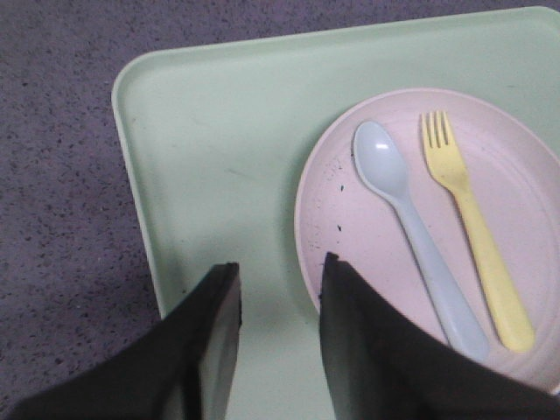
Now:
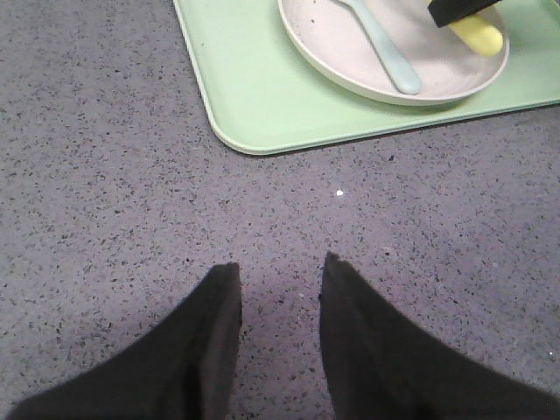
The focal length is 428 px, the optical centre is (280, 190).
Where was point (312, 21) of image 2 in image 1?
[339, 227]
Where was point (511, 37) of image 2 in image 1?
out of view
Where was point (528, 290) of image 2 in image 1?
out of view
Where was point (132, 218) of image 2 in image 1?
out of view
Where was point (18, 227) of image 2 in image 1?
out of view
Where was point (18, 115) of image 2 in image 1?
out of view
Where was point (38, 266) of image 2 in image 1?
out of view
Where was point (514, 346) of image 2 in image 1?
out of view
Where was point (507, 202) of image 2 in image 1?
out of view
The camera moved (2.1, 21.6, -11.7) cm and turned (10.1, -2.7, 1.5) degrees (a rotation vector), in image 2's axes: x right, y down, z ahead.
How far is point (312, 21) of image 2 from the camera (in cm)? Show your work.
In image 1: (339, 227)
Lens distortion: small
Corrected for the turn = (339, 227) rotated by (-10.1, 2.7, -1.5) degrees = (364, 304)
Disparity in y = 304 − 21 = 283 px
Pixels from centre = 304 − 190 = 114 px
Depth = (focal length × move down − pixels from centre × move ahead) / disparity = (428 × 21.6 − 114 × (-11.7)) / 283 = (9244.8 − (-1333.8)) / 283 = 10578.6 / 283 = 37.4 cm
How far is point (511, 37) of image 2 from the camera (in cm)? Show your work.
In image 1: out of view, so can't triangulate
Estimated depth ≈ 41.2 cm
